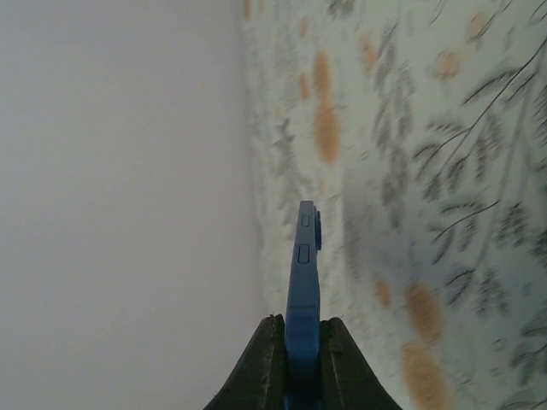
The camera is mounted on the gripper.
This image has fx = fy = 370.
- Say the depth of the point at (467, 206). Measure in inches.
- around 5.7 inches
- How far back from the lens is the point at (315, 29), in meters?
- around 0.261 meters
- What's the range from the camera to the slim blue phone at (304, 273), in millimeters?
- around 100 millimeters
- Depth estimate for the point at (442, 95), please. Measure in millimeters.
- around 149 millimeters
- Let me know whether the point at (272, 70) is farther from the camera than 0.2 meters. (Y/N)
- Y
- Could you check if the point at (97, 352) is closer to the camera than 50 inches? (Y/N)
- Y
